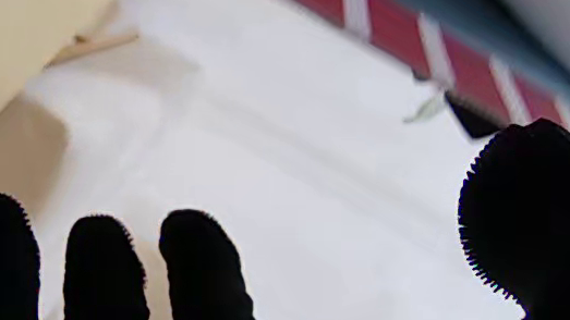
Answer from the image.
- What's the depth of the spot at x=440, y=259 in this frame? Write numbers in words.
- seventy-eight centimetres
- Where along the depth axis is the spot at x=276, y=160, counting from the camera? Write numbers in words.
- seventy-four centimetres
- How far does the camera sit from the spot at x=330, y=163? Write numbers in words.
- seventy-eight centimetres
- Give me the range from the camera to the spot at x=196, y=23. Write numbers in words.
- eighty centimetres
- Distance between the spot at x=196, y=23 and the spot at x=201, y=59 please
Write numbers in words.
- six centimetres
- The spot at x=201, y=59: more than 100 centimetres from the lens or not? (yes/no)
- no
